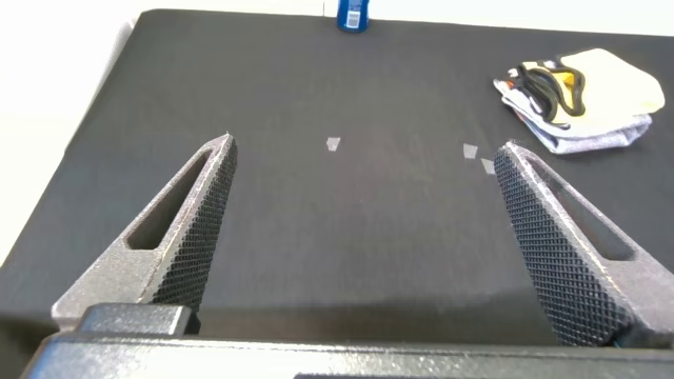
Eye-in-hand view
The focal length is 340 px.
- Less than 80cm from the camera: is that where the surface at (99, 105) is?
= Yes
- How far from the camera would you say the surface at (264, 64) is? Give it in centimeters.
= 63.7
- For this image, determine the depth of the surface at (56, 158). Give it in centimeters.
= 45.4
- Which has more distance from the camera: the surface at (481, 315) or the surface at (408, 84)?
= surface at (408, 84)
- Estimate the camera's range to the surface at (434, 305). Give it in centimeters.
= 36.9
